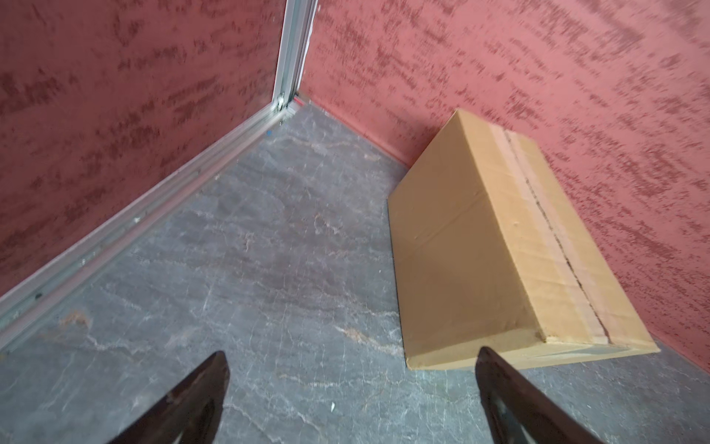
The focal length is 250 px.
Less than 0.1 m from the camera: is that where the box near (499, 250) is?
no
please estimate depth for the surface at (523, 343)
In metres, please.
0.169 m
What distance is there between the box near (499, 250) and the surface at (604, 215)? In metres, please.
0.379 m
Determine whether the surface at (647, 232) is positioned farther from the camera than the surface at (469, 308).
yes
how far past the surface at (105, 343) is the surface at (389, 114), depth-wise
In metres, please.
0.254 m
Not the pixel distance, the real one: how far is the surface at (469, 308) from the surface at (647, 232)? In metres, please.
0.432 m
